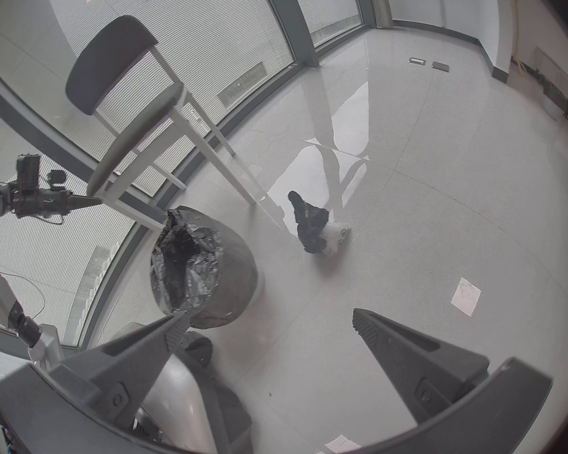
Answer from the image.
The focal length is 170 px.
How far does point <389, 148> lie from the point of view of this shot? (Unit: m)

Approximately 0.529 metres.

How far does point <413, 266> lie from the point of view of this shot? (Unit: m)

Approximately 0.374 metres.

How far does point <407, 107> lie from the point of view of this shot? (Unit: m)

Approximately 0.576 metres.

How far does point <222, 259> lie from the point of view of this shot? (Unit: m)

Approximately 0.299 metres.

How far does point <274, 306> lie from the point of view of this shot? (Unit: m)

Approximately 0.456 metres.

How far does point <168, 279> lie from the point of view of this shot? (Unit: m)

Approximately 0.320 metres.

